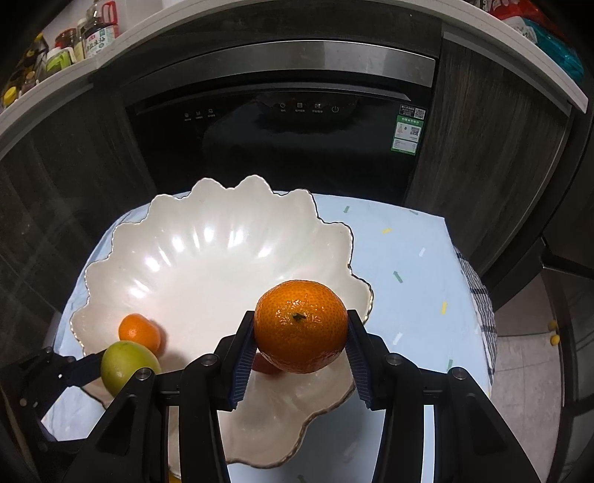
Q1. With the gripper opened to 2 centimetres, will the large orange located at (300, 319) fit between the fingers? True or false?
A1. False.

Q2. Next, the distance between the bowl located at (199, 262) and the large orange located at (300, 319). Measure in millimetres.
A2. 196 millimetres.

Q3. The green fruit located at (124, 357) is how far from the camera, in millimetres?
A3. 105 millimetres.

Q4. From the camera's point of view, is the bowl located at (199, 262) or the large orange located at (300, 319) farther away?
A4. The bowl.

